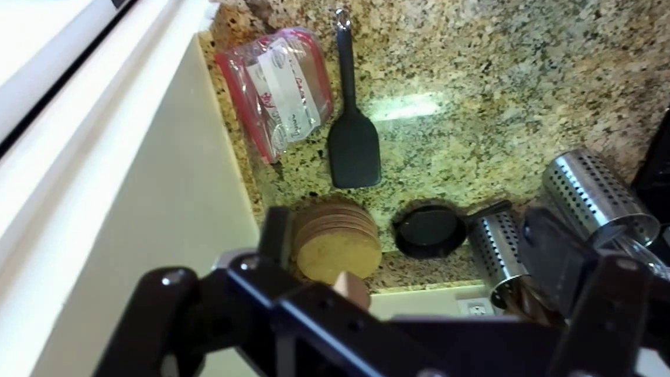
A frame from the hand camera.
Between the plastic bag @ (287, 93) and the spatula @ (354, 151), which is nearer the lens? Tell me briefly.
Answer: Closer: the plastic bag
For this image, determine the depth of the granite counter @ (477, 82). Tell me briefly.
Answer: That's 741 millimeters.
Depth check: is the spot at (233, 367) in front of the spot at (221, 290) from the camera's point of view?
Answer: No
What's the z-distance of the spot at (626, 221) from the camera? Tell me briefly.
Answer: That's 718 millimeters.
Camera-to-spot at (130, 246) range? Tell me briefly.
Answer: About 340 millimeters from the camera.
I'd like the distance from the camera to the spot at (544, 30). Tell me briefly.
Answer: 688 millimeters, roughly.
